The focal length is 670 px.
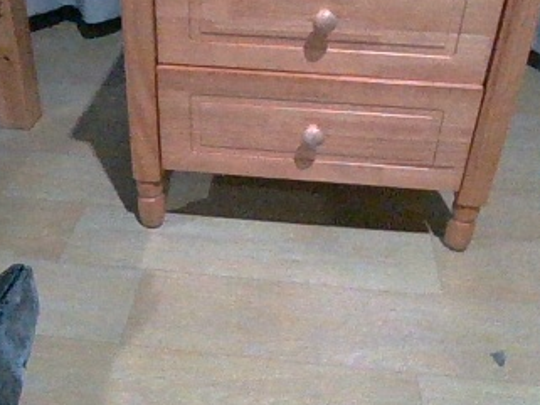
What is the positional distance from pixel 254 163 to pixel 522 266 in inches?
14.77

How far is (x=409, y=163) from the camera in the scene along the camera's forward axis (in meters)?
0.795

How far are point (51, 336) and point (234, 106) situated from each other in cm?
32.7

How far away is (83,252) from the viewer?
86.3 cm

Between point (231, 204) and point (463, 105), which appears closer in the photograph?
point (463, 105)

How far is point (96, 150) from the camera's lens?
3.502ft

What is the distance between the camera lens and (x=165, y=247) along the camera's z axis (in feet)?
2.890

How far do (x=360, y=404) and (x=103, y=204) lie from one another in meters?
0.464

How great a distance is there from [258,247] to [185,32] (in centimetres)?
31.0

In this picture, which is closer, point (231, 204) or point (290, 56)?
point (290, 56)

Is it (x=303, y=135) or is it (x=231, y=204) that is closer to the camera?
(x=303, y=135)

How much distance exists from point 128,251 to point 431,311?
0.385 meters

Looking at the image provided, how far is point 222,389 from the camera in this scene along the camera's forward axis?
70.1cm

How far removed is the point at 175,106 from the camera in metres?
0.769

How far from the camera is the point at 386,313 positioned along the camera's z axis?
805 millimetres

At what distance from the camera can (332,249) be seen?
89.9 cm

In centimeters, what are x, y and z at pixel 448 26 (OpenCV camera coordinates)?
(18.7, -18.5, 70.0)

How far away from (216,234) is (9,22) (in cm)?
43.9

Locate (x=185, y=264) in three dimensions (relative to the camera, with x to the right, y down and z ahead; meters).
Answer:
(-0.107, 0.078, 0.858)

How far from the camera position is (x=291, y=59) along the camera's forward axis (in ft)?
2.393

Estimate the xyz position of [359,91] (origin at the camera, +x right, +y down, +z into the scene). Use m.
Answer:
(0.099, -0.124, 0.746)
